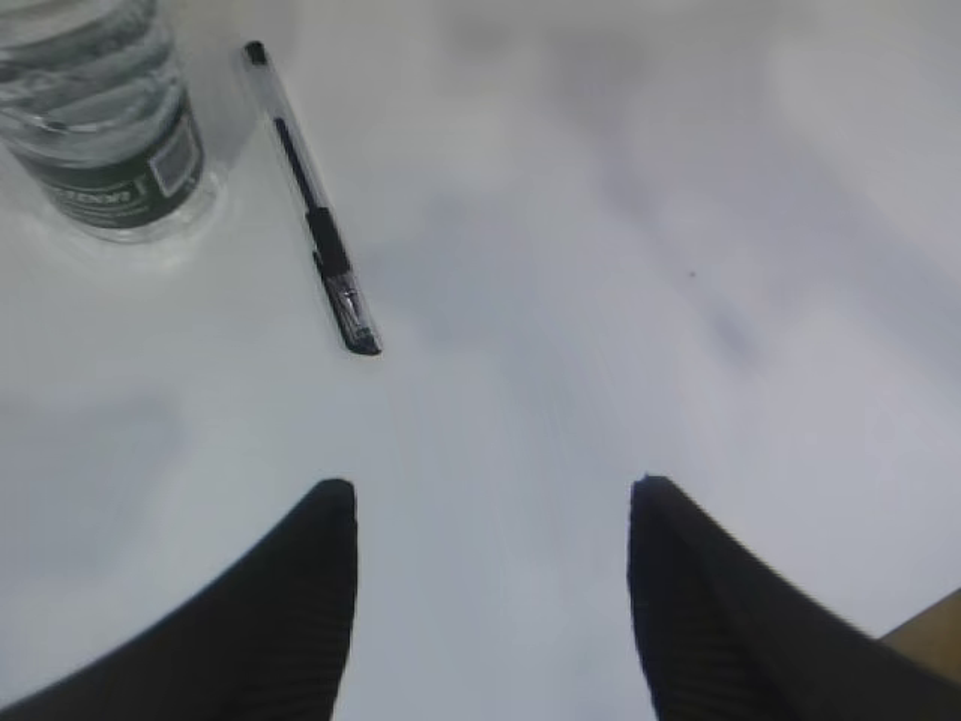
**Question:** How far sideways, vertically and forward or back is the bottle from the tool tip? Use a full sentence.
**Answer:** Getting the fingertips onto the bottle requires moving 0.112 m to the left, 0.053 m up and 0.119 m forward.

**Question:** Should the end effector go left or right so it's aligned with the pen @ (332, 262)? Use a full sentence.
**Answer:** The pen lies to the gripper's left.

